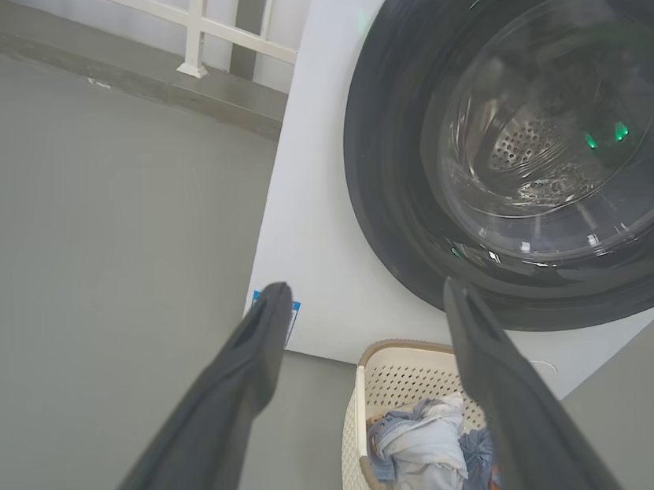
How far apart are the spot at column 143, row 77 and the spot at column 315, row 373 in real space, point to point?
about 95.3 cm
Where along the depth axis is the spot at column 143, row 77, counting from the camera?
about 110.6 cm
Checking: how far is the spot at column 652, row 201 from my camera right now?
about 40.2 cm
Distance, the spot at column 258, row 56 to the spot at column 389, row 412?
about 96.3 cm
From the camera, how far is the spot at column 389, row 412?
about 54.8 cm
